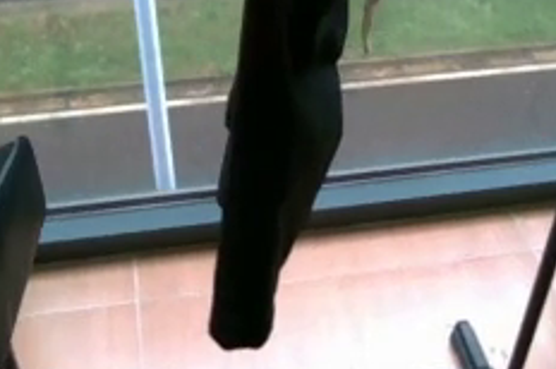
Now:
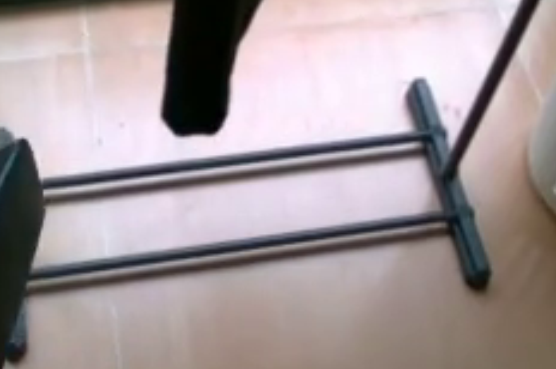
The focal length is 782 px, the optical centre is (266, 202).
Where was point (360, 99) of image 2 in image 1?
[404, 343]
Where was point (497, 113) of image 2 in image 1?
[543, 352]
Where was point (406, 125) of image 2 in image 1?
[452, 368]
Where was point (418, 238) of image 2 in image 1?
out of view
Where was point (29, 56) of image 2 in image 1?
[83, 307]
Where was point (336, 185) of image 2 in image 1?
out of view
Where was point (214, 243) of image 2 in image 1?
out of view
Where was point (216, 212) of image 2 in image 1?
out of view
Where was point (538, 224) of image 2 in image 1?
out of view
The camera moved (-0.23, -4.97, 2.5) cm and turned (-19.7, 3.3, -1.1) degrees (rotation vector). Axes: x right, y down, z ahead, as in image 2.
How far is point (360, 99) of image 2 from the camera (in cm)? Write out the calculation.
In image 1: (404, 343)
Lens distortion: small
With the camera's turn undone = (404, 343) rotated by (19.7, -3.3, 1.1) degrees = (357, 74)
Shift in y = 74 - 99 = -25 px
Pixels from centre = 74 - 202 = -128 px
Depth = (focal length * move down - pixels from centre * move ahead) / shift = (782 * (-4.97) - (-128) * 2.5) / (-25) = (-3886.54 - (-320)) / (-25) = -3566.54 / (-25) = 142.7 cm
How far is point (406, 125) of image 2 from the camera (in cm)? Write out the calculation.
In image 1: (452, 368)
Lens distortion: small
With the camera's turn undone = (452, 368) rotated by (19.7, -3.3, 1.1) degrees = (402, 99)
Shift in y = 99 - 125 = -26 px
Pixels from centre = 99 - 202 = -103 px
Depth = (focal length * move down - pixels from centre * move ahead) / shift = (782 * (-4.97) - (-103) * 2.5) / (-26) = (-3886.54 - (-257.5)) / (-26) = -3629.04 / (-26) = 139.6 cm
